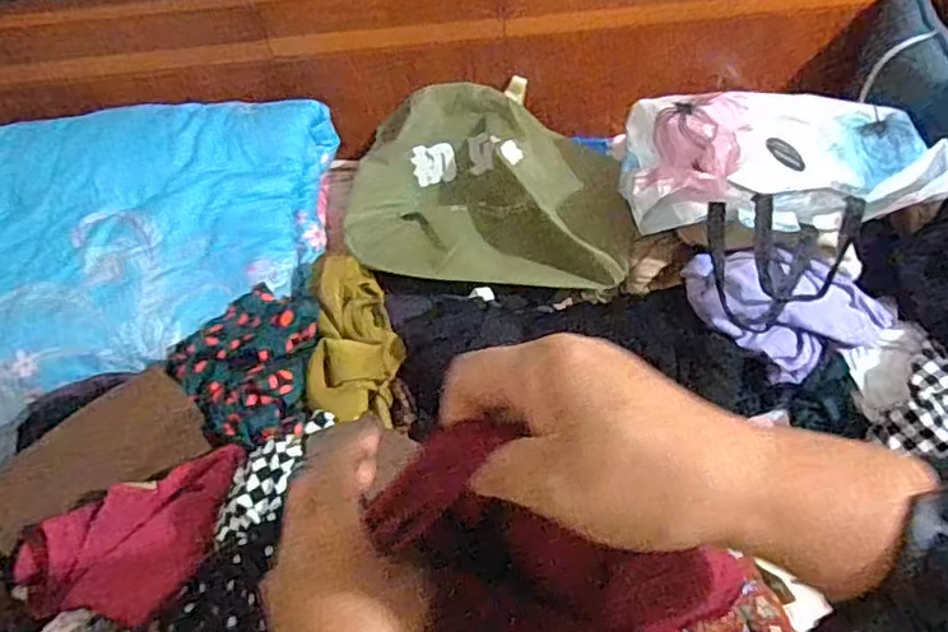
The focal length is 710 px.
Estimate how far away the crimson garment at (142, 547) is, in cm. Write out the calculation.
Endpoints: (12, 575), (244, 458)
True size ≈ 28.5 cm
Apparent size = √((244 - 12)² + (575 - 458)²) = 260 px
Distance from the camera = focal length × true size / apparent size = 710 × 28.5 / 260 = 77.8 cm
